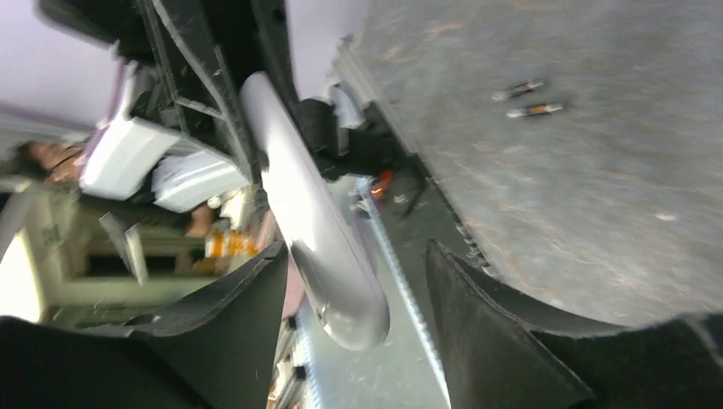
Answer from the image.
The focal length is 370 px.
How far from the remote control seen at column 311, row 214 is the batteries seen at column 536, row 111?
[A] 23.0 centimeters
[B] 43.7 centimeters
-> A
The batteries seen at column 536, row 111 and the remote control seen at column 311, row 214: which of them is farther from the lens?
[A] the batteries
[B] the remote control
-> A
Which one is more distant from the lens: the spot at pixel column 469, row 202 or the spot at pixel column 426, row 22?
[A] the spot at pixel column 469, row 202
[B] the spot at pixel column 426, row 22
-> B
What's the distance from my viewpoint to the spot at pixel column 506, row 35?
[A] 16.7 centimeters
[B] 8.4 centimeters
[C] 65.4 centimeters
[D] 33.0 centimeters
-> D
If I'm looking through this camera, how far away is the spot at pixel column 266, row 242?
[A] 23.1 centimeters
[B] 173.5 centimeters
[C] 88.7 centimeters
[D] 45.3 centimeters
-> C
